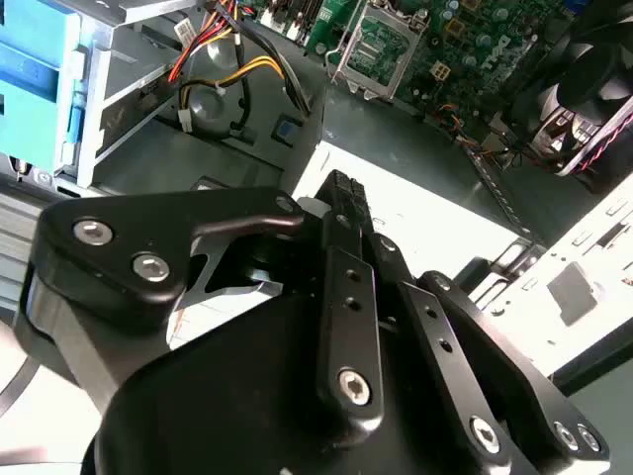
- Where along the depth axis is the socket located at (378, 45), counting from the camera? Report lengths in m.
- 0.299 meters.
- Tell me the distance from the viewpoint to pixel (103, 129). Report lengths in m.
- 0.219 meters.
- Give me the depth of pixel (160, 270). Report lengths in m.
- 0.074 meters.
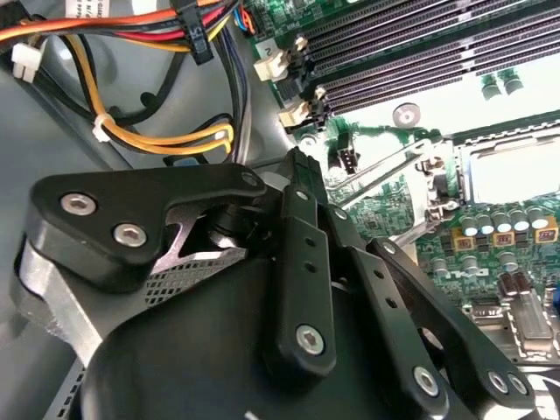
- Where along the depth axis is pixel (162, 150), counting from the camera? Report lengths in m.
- 0.112 meters.
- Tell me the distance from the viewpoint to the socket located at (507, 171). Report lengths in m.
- 0.145 meters.
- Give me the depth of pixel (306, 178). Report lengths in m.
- 0.147 meters.
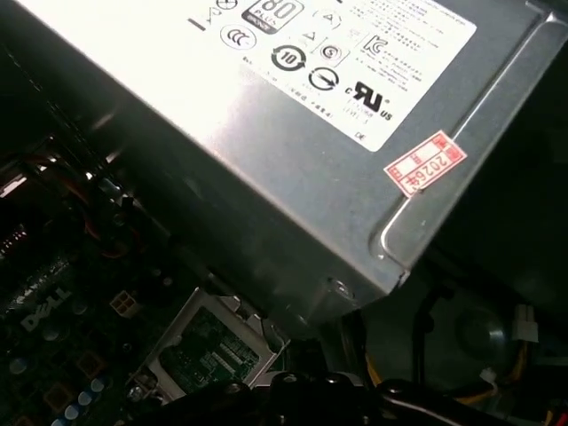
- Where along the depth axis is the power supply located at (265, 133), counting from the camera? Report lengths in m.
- 0.062 meters.
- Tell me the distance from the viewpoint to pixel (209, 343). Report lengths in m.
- 0.181 meters.
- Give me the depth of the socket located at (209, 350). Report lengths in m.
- 0.180 meters.
